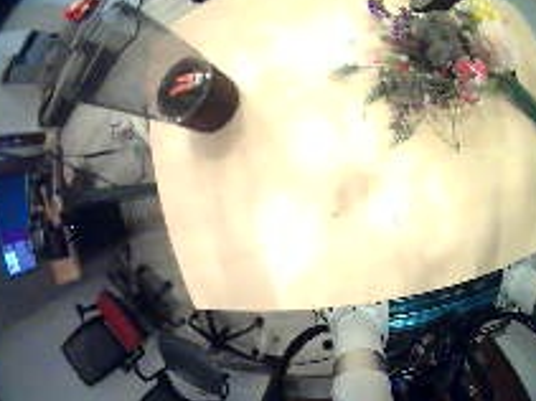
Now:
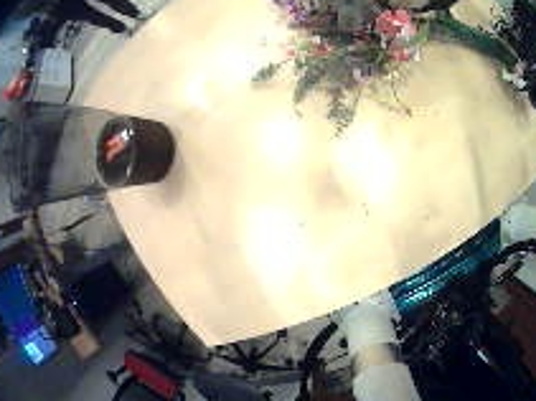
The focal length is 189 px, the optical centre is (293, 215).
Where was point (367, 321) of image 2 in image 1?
[360, 326]
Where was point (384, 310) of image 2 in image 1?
[378, 322]
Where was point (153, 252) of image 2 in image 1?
[176, 199]
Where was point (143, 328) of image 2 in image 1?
[126, 275]
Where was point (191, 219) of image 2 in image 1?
[228, 178]
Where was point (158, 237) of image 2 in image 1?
[188, 185]
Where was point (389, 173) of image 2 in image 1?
[425, 196]
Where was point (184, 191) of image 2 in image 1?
[228, 151]
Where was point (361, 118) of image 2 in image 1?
[417, 139]
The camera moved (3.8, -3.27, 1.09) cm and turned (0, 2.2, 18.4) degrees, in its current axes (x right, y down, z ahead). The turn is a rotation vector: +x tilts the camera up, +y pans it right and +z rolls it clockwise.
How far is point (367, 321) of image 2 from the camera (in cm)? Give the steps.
Same point in image 1: (360, 326)
Lens distortion: too large to triangulate
Estimated depth: about 32.0 cm
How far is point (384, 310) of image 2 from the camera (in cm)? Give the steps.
Same point in image 1: (378, 322)
Lens distortion: too large to triangulate
Estimated depth: about 35.2 cm
